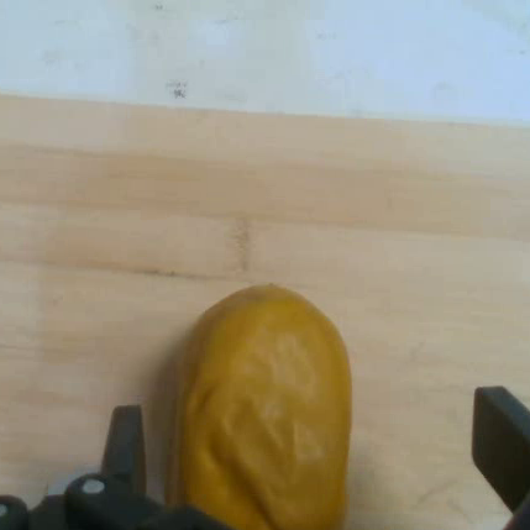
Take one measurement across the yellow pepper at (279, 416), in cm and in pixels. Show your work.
Actual size: about 5.0 cm
Edge pixels: (175, 411), (350, 420)
Size in pixels = sqrt((350 - 175)^2 + (420 - 411)^2) = 175 px
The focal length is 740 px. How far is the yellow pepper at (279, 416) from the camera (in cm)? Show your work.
Distance from the camera = focal length * actual size / size in pixels = 740 * 5.0 / 175 = 21.1 cm
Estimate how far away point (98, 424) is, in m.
0.260
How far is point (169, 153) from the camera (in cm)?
29.1
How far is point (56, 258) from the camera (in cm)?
27.9
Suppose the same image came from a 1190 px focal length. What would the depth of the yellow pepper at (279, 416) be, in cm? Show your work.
Distance from the camera = focal length * actual size / size in pixels = 1190 * 5.0 / 175 = 34.0 cm
